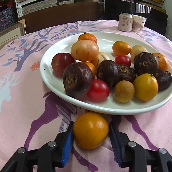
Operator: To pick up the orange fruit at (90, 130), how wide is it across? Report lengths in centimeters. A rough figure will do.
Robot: 4 cm
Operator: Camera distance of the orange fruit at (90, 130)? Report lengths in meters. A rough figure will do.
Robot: 0.09 m
